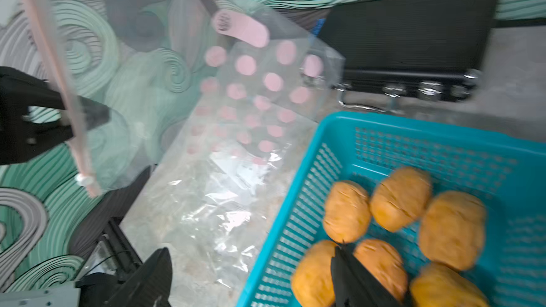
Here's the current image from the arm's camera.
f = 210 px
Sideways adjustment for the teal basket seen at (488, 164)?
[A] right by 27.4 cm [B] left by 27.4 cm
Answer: [A]
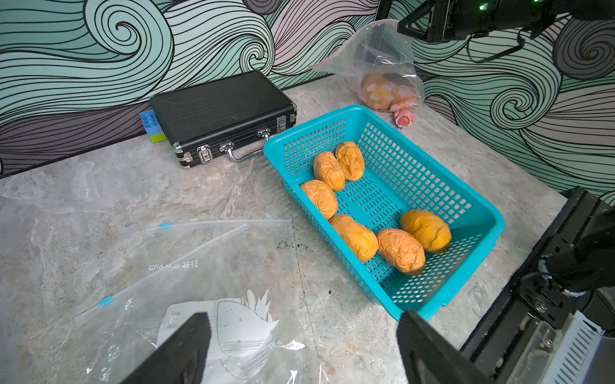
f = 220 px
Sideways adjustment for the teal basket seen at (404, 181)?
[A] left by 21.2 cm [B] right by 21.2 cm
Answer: [B]
